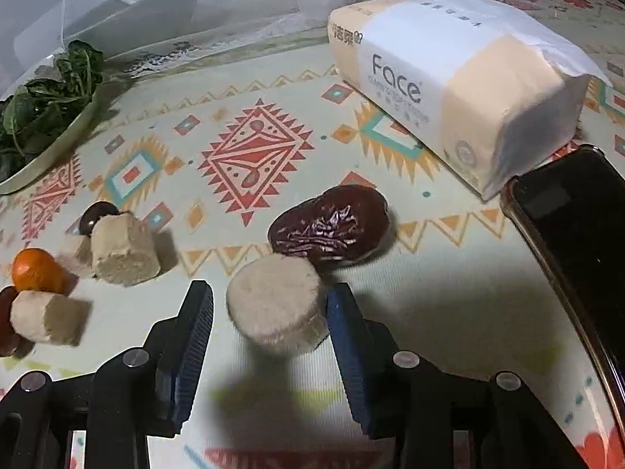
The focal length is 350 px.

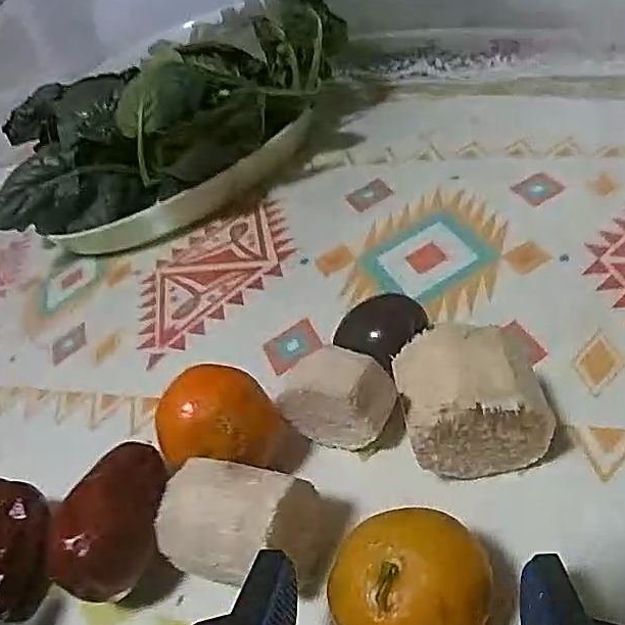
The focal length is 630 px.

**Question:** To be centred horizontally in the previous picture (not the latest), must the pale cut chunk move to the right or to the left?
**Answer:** right

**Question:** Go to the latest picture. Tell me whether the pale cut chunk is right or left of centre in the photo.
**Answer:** right

